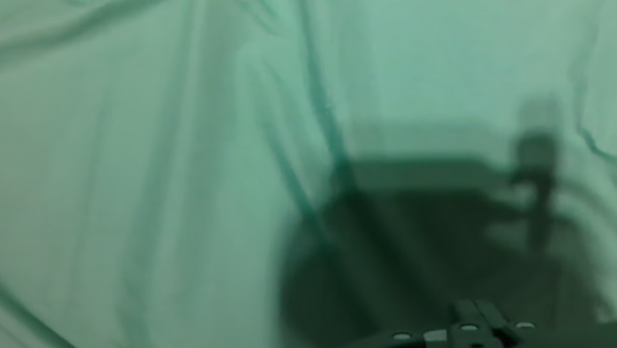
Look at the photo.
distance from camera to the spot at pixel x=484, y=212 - 42 cm
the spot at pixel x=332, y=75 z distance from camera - 41 cm
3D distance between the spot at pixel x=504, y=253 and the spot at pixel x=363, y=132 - 13 cm
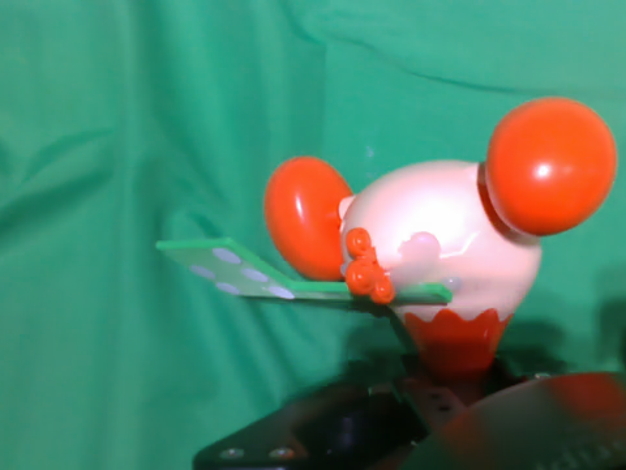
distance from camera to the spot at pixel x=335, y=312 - 26 cm
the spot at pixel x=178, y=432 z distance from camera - 27 cm
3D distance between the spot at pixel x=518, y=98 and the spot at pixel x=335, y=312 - 13 cm
